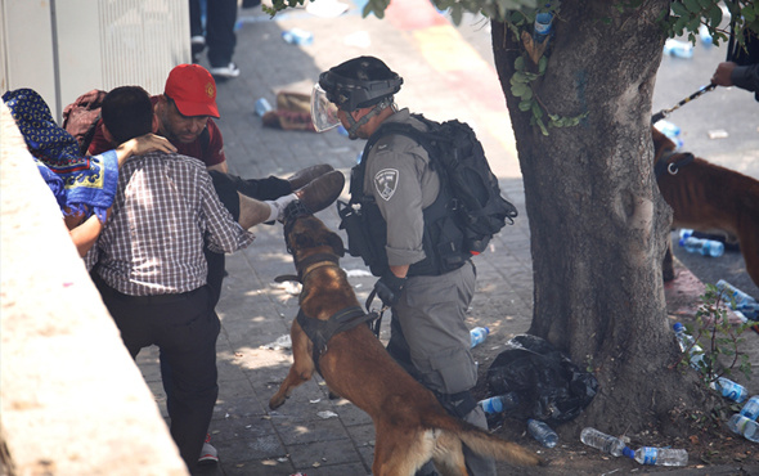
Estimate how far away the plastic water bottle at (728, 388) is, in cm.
1065.6
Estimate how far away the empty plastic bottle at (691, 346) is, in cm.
1118.0
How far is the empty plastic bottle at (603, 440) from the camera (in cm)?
996.1
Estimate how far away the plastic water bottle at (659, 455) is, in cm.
963.3
